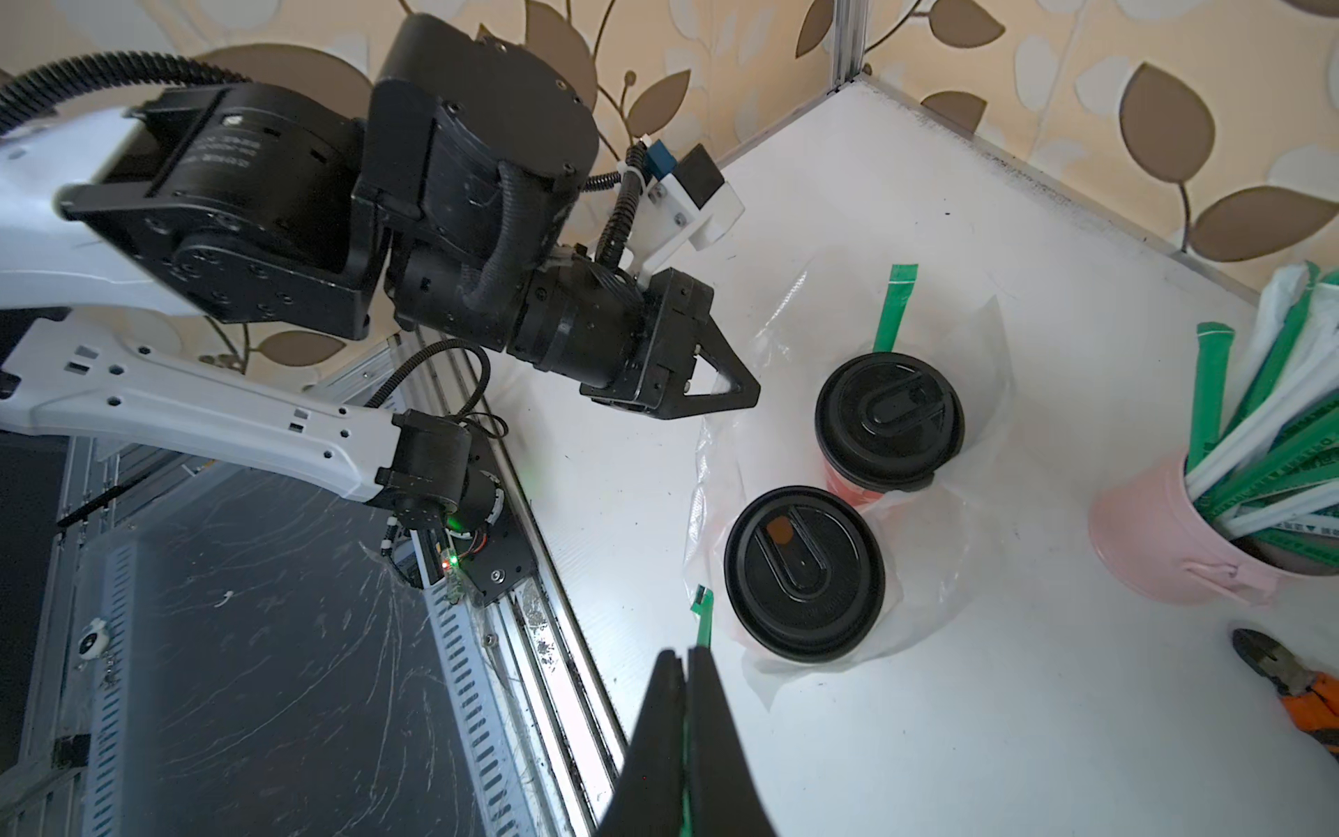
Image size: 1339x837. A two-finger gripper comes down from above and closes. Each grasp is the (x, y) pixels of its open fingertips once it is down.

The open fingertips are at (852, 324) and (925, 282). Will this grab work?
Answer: Yes

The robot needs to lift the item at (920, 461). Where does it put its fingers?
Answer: [[868, 291], [914, 329]]

